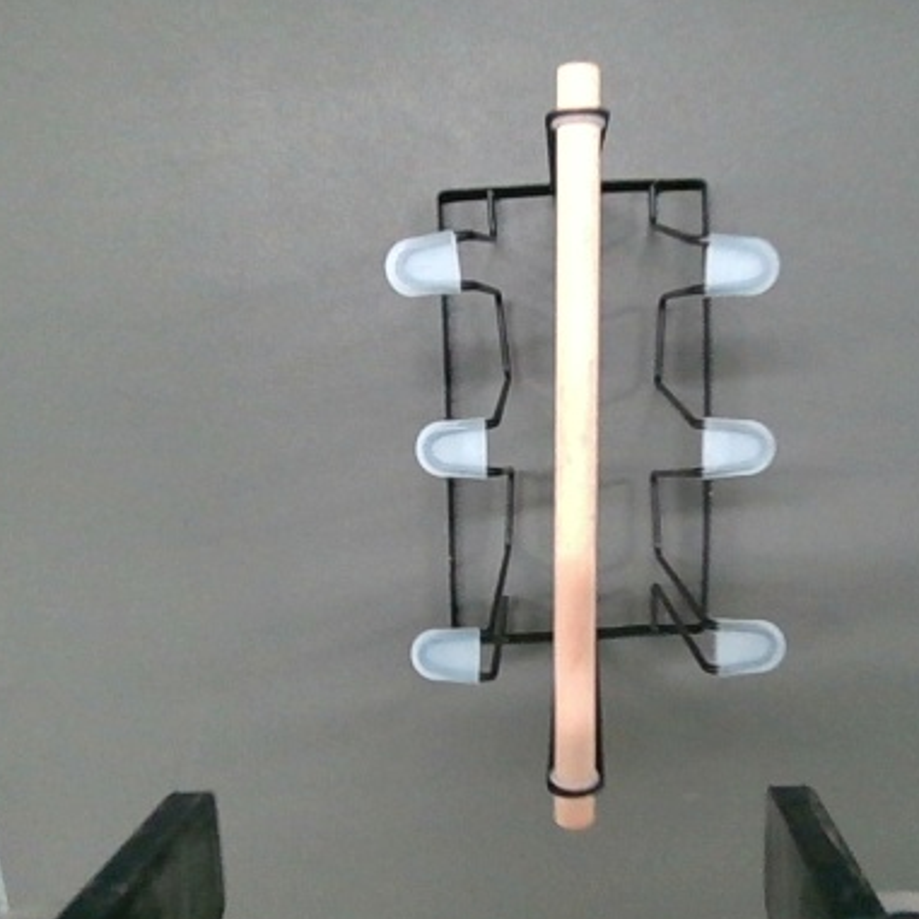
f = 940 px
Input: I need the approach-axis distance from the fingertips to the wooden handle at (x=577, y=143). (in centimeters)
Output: 13.4
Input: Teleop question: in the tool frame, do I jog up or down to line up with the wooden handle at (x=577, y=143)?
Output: up
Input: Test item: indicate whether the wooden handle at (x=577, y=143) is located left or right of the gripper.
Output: right
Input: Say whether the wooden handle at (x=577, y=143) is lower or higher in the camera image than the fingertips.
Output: higher
